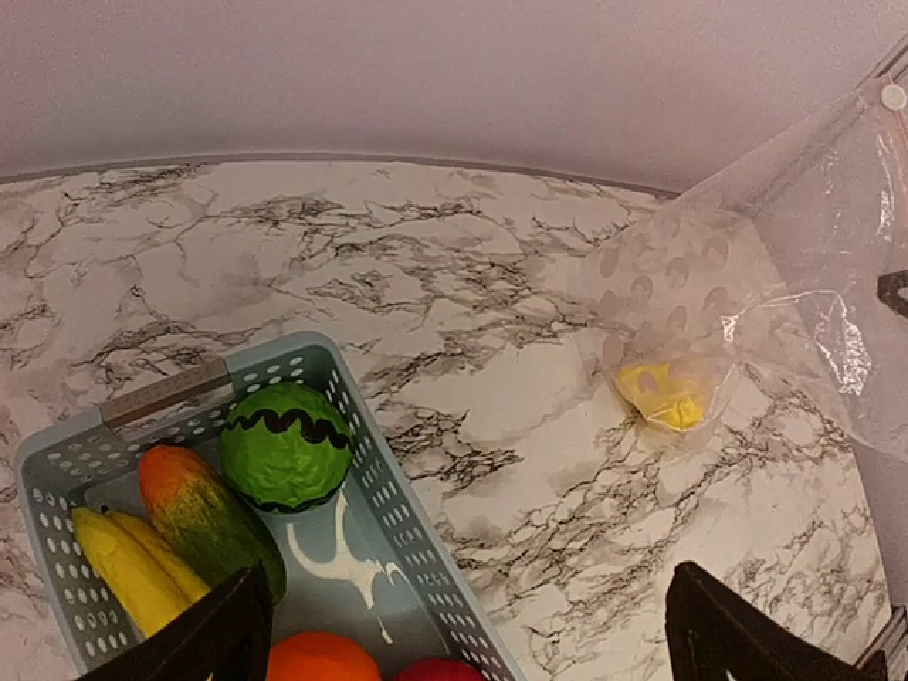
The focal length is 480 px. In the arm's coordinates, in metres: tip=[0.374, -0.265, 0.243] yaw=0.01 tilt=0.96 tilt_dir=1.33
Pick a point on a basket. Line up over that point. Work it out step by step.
Basket: at (373, 575)
Where the gripper would land: (354, 587)
Gap right in the image ≈ 0.013 m
Gap up in the image ≈ 0.010 m
Image right, in the arm's axes = (cos(yaw), sin(yaw)) = (cos(0.01), sin(0.01)) = (1.000, 0.010)
Image up, in the arm's axes = (-sin(yaw), cos(yaw)) = (-0.010, 1.000)
Move = gap right * image right + gap up * image up = 0.013 * (1.000, 0.010) + 0.010 * (-0.010, 1.000) = (0.013, 0.010) m
Target = tip + move = (0.374, -0.265) + (0.013, 0.010) = (0.387, -0.255) m
Distance to move = sqrt(0.013^2 + 0.010^2) = 0.016 m
Lined up to begin with (within 0.02 m)? 0.016 < 0.02, so yes
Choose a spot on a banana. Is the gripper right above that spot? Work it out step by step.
Banana: at (149, 595)
Where the gripper would land: (354, 587)
Gap right in the image ≈ -0.119 m
Gap up in the image ≈ -0.018 m
Image right, in the arm's axes = (cos(yaw), sin(yaw)) = (cos(0.01), sin(0.01)) = (1.000, 0.010)
Image up, in the arm's axes = (-sin(yaw), cos(yaw)) = (-0.010, 1.000)
Move = gap right * image right + gap up * image up = -0.119 * (1.000, 0.010) + (-0.018) * (-0.010, 1.000) = (-0.119, -0.019) m
Target = tip + move = (0.374, -0.265) + (-0.119, -0.019) = (0.255, -0.284) m
Distance to move = sqrt((-0.119)^2 + (-0.019)^2) = 0.121 m
Lined up (within 0.02 m)? 0.121 >= 0.02, so no
